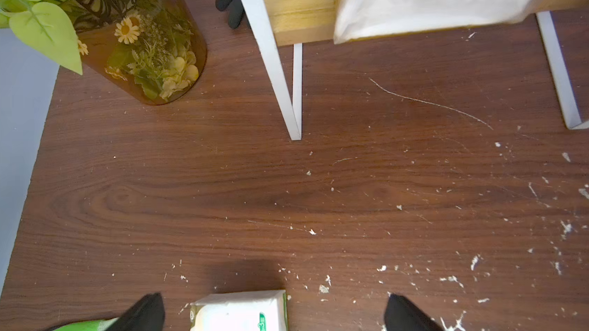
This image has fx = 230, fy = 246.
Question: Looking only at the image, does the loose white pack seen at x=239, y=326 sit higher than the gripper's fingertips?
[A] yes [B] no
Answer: [B] no

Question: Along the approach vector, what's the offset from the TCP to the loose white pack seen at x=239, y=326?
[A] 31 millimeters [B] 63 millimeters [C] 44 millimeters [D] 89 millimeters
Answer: [B] 63 millimeters

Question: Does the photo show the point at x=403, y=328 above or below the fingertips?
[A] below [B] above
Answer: [A] below

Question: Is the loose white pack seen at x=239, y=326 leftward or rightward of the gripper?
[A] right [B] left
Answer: [B] left

